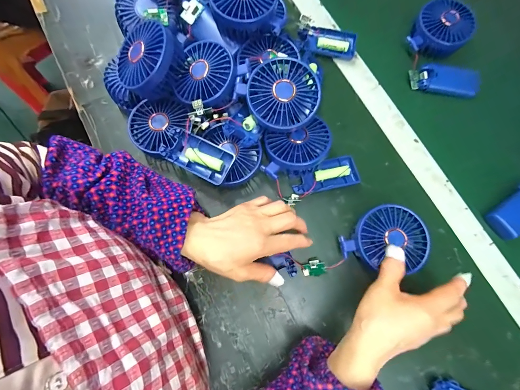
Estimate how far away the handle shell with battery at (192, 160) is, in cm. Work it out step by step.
Edge pixels: (160, 146), (224, 179)
Actual size ≈ 9.3 cm
Size in the image = sqrt((224 - 160)^2 + (179 - 146)^2) = 72 px
Focal length ≈ 260 px
Distance = focal length * actual size / size in the image = 260 * 9.3 / 72 = 33.6 cm
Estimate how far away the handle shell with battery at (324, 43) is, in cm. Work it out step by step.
Edge pixels: (299, 36), (356, 45)
Actual size ≈ 9.2 cm
Size in the image = sqrt((356 - 299)^2 + (45 - 36)^2) = 58 px
Distance = focal length * actual size / size in the image = 260 * 9.2 / 58 = 41.2 cm
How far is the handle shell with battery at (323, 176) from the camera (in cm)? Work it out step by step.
Edge pixels: (292, 186), (358, 173)
Actual size ≈ 9.7 cm
Size in the image = sqrt((358 - 292)^2 + (186 - 173)^2) = 67 px
Distance = focal length * actual size / size in the image = 260 * 9.7 / 67 = 37.6 cm
